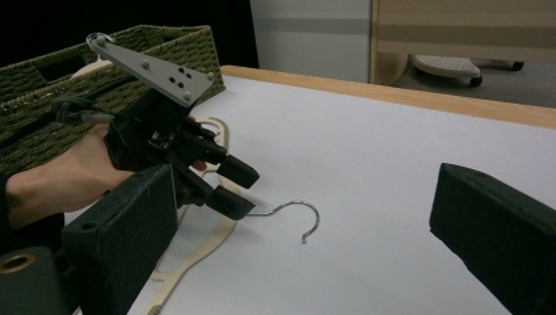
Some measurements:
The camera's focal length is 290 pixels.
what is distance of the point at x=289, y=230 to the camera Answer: 10.7 in
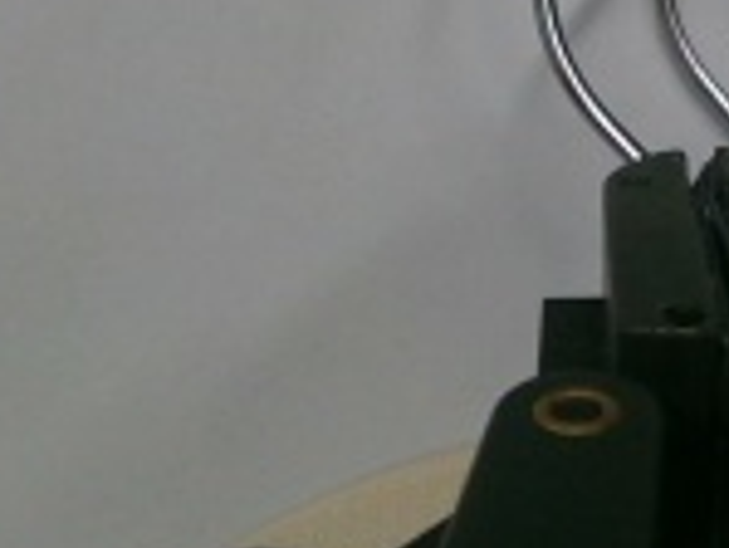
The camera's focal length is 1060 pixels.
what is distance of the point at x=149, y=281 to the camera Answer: 5.0 in
